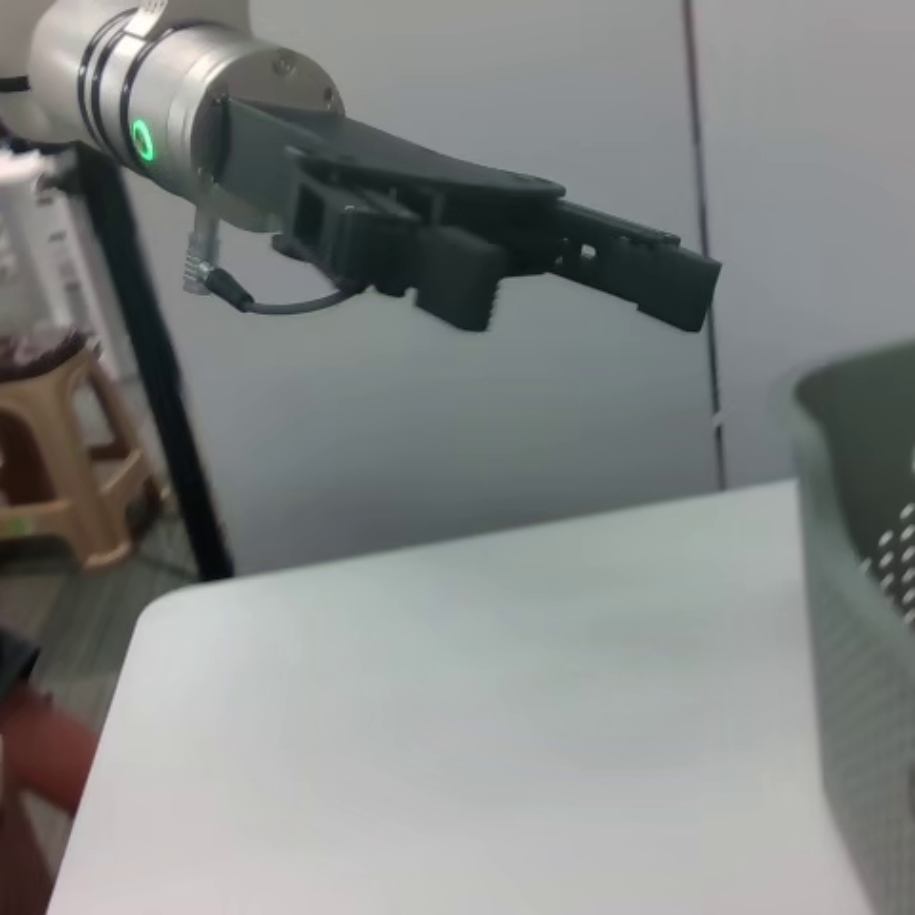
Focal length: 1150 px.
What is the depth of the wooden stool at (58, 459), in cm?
237.7
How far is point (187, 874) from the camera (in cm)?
52.0
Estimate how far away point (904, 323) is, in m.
0.806
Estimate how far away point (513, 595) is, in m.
0.693
